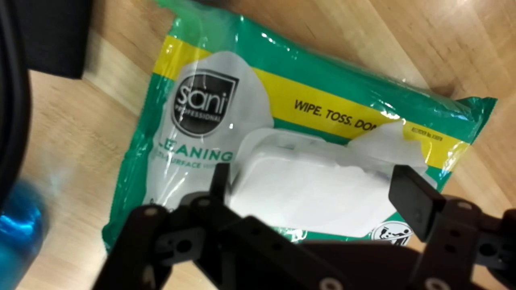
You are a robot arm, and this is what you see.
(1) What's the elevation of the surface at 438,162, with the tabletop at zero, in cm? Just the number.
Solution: 4.9
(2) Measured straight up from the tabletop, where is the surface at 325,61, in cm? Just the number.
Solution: 4.5
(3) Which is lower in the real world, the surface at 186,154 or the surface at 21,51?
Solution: surface at 21,51
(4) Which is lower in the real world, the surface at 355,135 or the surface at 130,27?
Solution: surface at 130,27
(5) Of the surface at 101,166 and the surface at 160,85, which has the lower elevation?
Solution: surface at 101,166
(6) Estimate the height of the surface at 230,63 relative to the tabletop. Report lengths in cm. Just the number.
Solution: 5.0
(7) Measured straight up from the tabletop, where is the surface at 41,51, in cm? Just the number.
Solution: 1.8
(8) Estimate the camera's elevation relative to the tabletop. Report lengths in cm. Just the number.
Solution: 19.9
